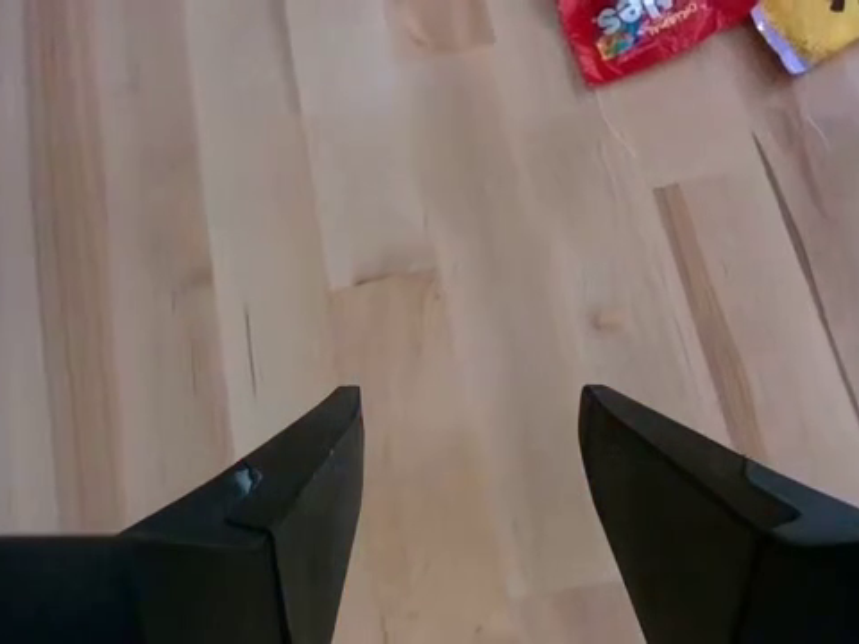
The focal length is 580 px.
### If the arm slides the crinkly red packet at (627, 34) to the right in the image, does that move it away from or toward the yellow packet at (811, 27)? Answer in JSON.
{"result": "toward"}

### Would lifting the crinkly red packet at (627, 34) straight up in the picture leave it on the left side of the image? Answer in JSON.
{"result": "no"}

